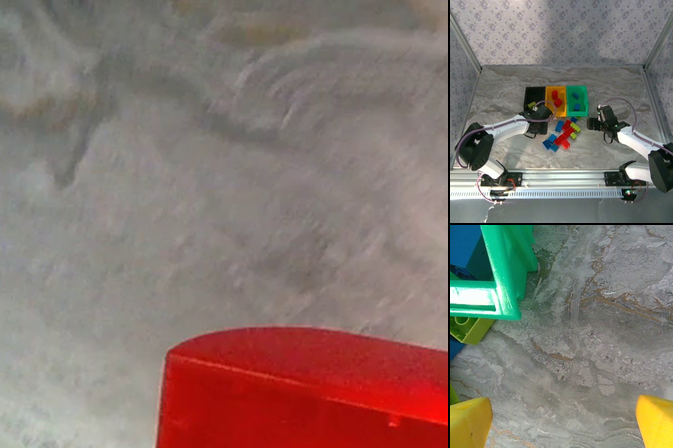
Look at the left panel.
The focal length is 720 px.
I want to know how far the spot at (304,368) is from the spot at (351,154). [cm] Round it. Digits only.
5
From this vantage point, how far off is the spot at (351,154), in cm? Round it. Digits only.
12
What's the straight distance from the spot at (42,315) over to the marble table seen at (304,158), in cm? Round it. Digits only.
5
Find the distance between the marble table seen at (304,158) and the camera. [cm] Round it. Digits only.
12
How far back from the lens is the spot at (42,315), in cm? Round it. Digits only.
13
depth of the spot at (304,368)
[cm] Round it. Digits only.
8
